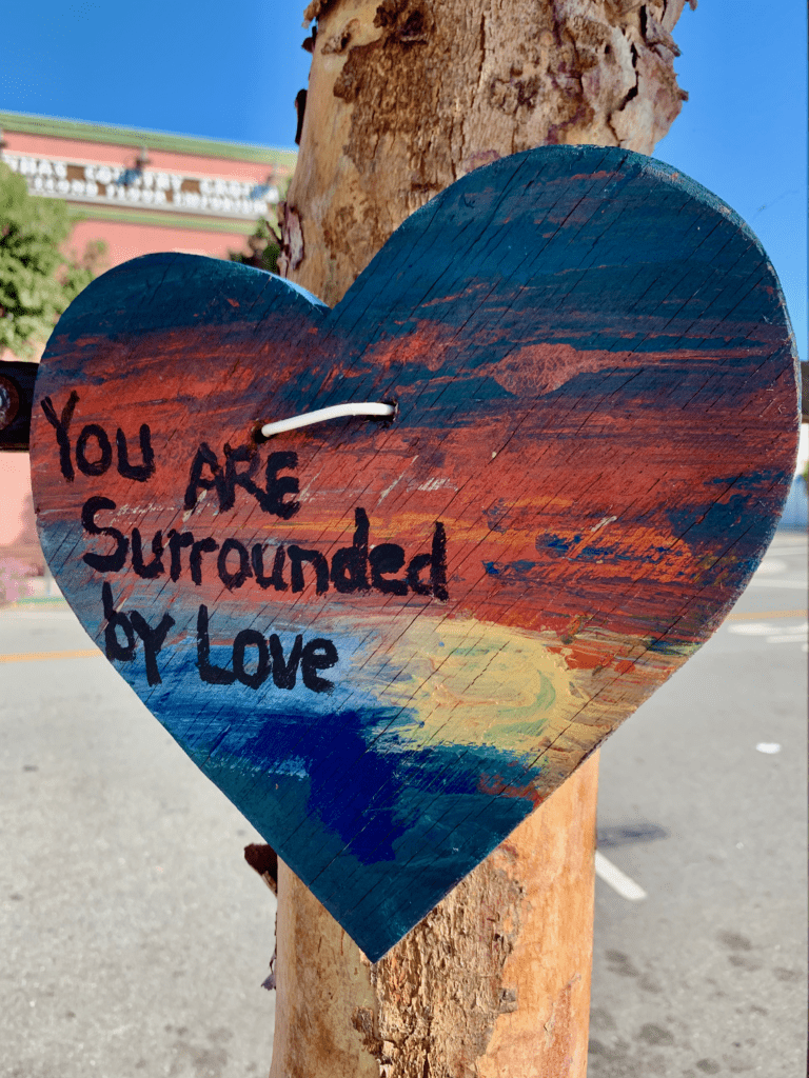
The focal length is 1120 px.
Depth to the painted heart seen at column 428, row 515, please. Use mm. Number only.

415

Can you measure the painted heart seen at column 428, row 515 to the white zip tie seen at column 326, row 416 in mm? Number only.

52

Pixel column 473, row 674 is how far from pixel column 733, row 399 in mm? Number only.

134

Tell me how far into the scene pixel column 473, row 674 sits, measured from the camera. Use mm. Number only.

414

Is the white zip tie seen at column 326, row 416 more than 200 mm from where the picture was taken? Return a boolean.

True

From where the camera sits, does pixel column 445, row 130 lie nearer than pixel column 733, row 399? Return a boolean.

False

